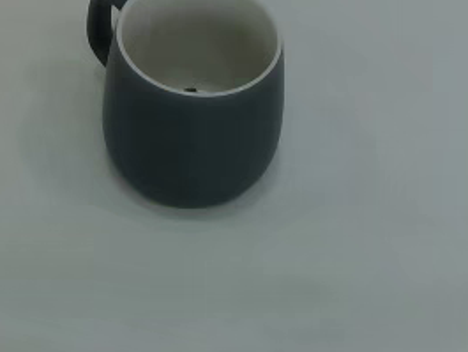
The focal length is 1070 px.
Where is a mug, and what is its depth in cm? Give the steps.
Pixel: (193, 59)
Opposite edges: (105, 92), (283, 92)
Apparent span = 283 - 105 = 178 px
Physical span ~ 8.7 cm
Depth = focal length * physical span / apparent span = 1070 * 8.7 / 178 = 52.3 cm
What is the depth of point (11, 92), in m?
0.581
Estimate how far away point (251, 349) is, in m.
0.520
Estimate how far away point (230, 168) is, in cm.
53.3
